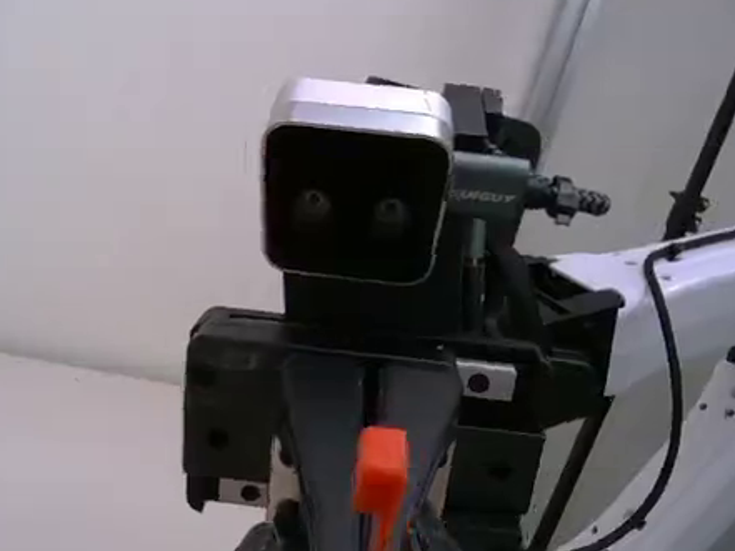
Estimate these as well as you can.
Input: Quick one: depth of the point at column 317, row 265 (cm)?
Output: Approximately 16.4 cm
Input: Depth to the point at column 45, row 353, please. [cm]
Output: Approximately 89.7 cm
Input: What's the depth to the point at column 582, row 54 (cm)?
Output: Approximately 83.7 cm
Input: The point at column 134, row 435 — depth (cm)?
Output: Approximately 78.5 cm
